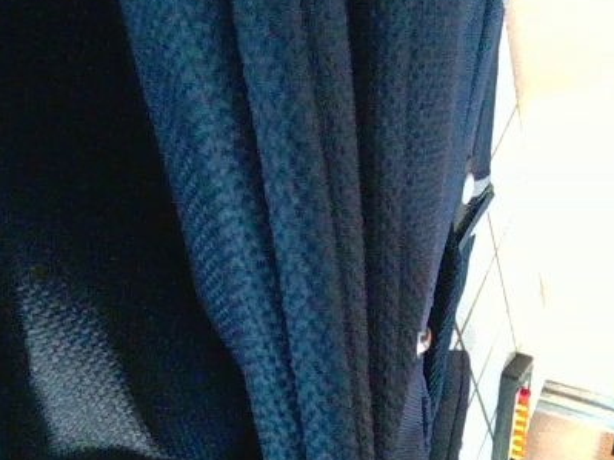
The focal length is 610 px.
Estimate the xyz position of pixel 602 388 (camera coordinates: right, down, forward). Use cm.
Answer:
(43.8, 23.5, 87.7)

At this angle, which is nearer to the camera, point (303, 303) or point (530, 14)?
point (303, 303)

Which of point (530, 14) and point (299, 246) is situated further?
point (530, 14)

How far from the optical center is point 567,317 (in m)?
0.790

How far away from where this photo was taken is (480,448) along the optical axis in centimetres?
66.4

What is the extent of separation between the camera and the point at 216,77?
5.5 centimetres

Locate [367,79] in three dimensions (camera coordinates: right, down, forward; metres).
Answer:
(0.006, -0.015, 0.063)

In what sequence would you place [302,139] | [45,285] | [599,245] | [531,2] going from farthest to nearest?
[599,245]
[531,2]
[45,285]
[302,139]

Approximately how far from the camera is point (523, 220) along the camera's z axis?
0.649 meters

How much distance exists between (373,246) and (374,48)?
0.020 metres

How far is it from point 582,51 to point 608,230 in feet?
0.723

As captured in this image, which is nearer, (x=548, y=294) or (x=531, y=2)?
(x=531, y=2)

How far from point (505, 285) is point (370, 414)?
61.0 centimetres

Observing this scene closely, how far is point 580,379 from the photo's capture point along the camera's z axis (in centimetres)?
88.6

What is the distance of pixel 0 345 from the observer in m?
0.073

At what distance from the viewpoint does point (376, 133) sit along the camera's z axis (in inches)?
2.49

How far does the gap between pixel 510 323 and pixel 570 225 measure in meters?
0.126

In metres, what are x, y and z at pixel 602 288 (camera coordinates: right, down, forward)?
(0.353, 0.070, 0.716)

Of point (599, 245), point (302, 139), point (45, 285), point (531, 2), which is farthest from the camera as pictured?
point (599, 245)

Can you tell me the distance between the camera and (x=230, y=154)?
0.183 feet

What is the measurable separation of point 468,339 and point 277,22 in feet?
1.796

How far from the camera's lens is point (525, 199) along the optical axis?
2.099 ft
